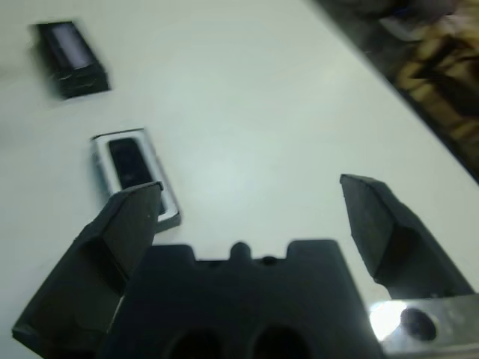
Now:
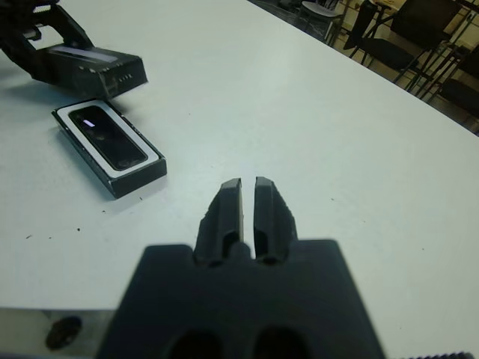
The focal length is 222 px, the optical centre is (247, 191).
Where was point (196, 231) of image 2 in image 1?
hidden
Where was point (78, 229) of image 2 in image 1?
hidden
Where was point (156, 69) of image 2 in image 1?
[206, 93]
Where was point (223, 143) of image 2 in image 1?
[248, 195]
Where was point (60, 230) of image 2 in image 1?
hidden
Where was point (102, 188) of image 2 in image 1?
hidden
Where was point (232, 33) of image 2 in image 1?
[293, 60]
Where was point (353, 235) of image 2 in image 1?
hidden
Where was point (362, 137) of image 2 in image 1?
hidden
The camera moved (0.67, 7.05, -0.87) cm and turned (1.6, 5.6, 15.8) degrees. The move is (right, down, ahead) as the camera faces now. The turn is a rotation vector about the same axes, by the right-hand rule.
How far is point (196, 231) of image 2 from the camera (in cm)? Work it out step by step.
In image 1: hidden, so can't triangulate
Depth: about 18.6 cm
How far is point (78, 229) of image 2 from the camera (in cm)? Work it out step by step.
In image 1: hidden, so can't triangulate
Depth: about 16.7 cm
